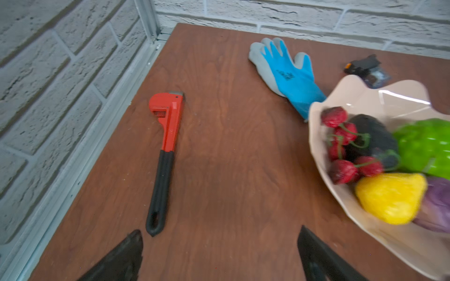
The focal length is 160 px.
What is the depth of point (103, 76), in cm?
32.6
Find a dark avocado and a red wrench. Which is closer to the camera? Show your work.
Dark avocado: pixel (382, 142), depth ≈ 20.2 cm
Red wrench: pixel (166, 102), depth ≈ 28.7 cm
Comparison: 20.2 < 28.7
Closer to the camera: dark avocado
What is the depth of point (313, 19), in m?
0.41
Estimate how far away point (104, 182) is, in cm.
24.4
